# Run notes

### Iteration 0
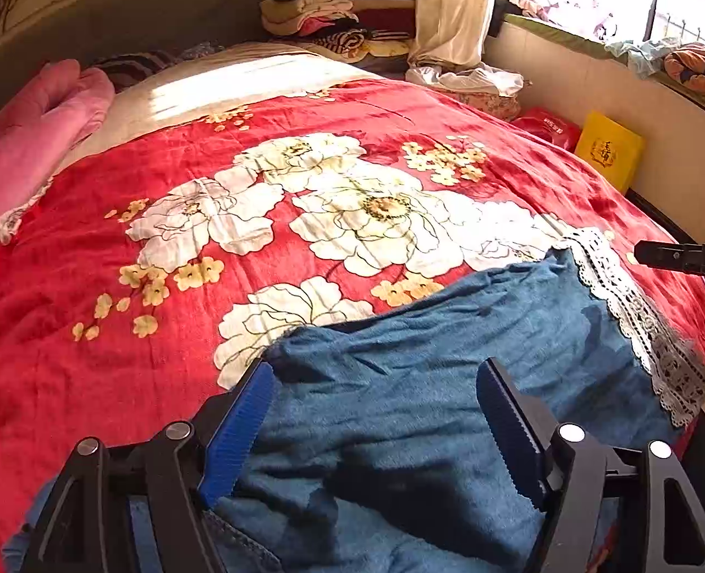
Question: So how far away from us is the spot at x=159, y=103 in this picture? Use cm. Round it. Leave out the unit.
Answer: 71

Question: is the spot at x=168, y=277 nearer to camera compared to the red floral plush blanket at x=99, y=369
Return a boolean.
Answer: false

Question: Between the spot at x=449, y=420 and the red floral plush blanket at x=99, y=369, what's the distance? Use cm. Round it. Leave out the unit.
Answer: 24

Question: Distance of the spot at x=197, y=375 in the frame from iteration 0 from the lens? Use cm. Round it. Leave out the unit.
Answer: 20


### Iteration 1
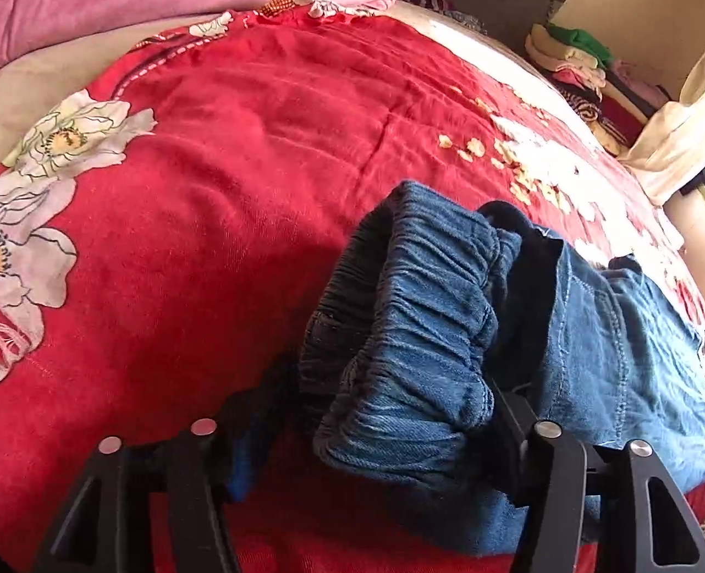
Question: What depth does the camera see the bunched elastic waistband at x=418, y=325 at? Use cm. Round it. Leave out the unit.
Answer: 8

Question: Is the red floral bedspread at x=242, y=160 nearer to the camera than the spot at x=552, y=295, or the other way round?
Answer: spot at x=552, y=295


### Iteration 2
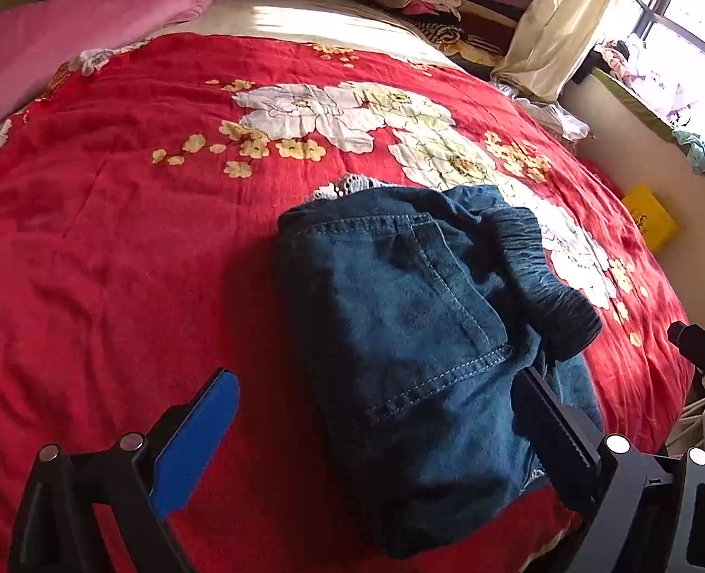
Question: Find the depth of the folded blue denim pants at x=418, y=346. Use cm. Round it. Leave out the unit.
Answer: 14

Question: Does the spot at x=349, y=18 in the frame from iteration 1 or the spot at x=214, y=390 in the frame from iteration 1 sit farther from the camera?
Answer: spot at x=349, y=18 in the frame from iteration 1

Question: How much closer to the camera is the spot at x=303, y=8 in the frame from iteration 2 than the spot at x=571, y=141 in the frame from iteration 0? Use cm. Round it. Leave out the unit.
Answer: 29

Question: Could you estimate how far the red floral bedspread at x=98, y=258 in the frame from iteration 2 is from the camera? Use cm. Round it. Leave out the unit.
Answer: 17

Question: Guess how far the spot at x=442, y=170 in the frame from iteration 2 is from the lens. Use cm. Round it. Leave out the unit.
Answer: 32

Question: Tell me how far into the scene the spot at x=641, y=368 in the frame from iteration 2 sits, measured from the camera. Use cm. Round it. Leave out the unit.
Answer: 23

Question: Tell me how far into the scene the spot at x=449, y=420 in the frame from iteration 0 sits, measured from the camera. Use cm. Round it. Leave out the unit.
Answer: 15

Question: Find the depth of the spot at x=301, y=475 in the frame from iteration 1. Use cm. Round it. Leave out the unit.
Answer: 10

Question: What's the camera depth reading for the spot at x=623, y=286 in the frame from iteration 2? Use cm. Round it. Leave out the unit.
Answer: 30

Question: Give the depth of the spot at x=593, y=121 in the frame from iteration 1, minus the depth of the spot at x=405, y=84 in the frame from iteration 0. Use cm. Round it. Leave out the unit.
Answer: 63

